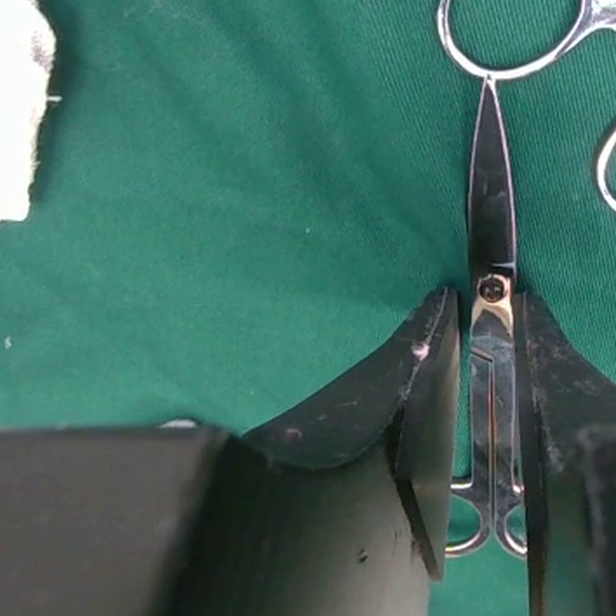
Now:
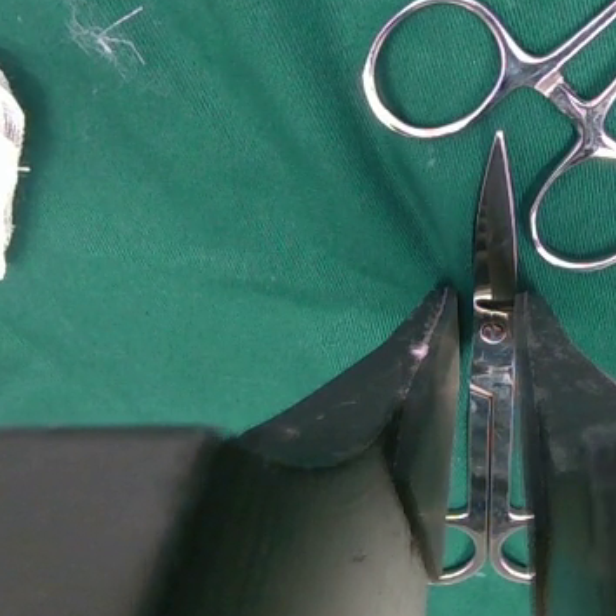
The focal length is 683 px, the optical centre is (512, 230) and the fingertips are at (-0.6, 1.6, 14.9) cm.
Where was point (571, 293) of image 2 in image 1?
out of view
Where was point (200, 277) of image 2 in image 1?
[236, 221]
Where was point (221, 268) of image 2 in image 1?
[258, 213]
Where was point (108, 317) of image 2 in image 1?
[139, 262]
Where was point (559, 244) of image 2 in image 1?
out of view
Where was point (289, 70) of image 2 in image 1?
out of view
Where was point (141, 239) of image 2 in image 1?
[174, 179]
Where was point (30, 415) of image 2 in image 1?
[47, 373]
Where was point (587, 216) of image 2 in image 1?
out of view
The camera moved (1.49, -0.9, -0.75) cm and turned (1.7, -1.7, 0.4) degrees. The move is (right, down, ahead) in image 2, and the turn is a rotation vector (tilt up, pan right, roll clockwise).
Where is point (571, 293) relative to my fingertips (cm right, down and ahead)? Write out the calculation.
Match in image 1: out of view, so can't triangulate
Depth by eye ≈ 15.1 cm
Right of the camera = (x - centre x) × depth / focal length = (571 - 512) × 15.1 / 683 = 1.3 cm
Down from the camera = (y - centre y) × depth / focal length = (293 - 230) × 15.1 / 683 = 1.4 cm
From the fingertips = (right, down, depth) - fingertips = (1.3, 1.4, 15.1) - (-0.6, 1.6, 14.9) = (1.9, -0.2, 0.2) cm
Is that point where the fingertips would close? yes
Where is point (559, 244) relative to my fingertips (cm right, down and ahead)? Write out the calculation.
Match in image 1: out of view, so can't triangulate
Depth by eye ≈ 14.5 cm
Right of the camera = (x - centre x) × depth / focal length = (559 - 512) × 14.5 / 683 = 1.0 cm
Down from the camera = (y - centre y) × depth / focal length = (244 - 230) × 14.5 / 683 = 0.3 cm
From the fingertips = (right, down, depth) - fingertips = (1.0, 0.3, 14.5) - (-0.6, 1.6, 14.9) = (1.6, -1.3, -0.4) cm
Is that point where the fingertips would close? maybe
